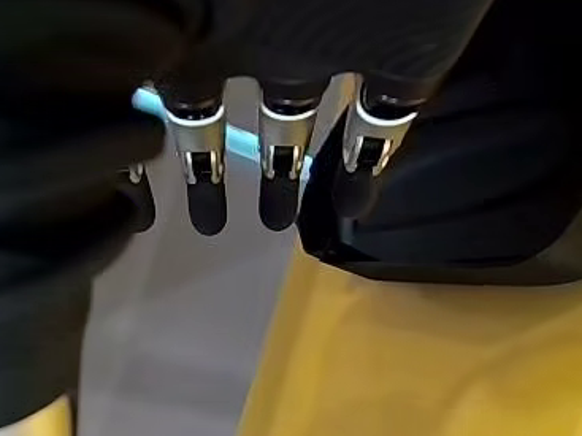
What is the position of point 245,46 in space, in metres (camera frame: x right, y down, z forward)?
(-0.007, -0.027, 0.084)

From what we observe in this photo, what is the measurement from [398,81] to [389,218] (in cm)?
30.3

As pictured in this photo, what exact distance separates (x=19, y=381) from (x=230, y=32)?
0.184ft

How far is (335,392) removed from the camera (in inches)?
15.20

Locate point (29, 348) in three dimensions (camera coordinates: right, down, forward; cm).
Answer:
(-3.3, 1.6, 6.0)

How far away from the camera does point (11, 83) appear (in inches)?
1.97

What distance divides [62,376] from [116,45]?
0.04 meters

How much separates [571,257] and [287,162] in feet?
0.51

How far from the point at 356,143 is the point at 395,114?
0.02 m

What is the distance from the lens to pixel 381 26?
0.09 meters

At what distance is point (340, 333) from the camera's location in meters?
0.41

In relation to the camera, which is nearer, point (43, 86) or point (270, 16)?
point (43, 86)

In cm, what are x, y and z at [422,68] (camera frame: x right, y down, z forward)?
(2.3, -2.5, 9.5)

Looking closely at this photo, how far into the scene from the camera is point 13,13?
0.05 meters

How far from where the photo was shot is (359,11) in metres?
0.08

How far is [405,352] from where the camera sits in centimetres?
33.7

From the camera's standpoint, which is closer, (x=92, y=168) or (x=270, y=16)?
(x=92, y=168)

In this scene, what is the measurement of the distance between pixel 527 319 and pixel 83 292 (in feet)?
0.86

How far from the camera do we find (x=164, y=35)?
0.06 m

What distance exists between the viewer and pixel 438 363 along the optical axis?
30.9cm

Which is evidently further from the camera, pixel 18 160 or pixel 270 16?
pixel 270 16
